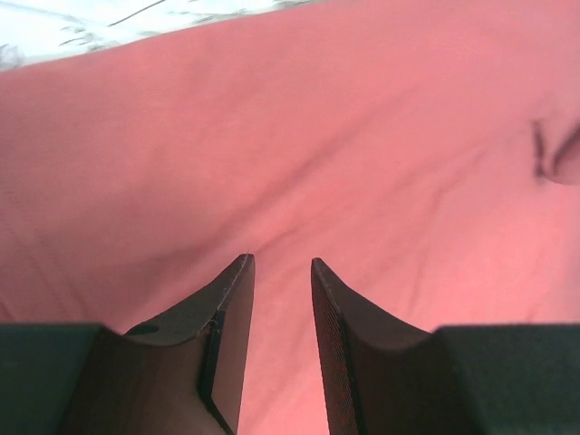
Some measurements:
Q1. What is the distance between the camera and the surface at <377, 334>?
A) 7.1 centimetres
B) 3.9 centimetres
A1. A)

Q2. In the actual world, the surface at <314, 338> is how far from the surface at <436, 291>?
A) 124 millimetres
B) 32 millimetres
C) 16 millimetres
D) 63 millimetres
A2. A)

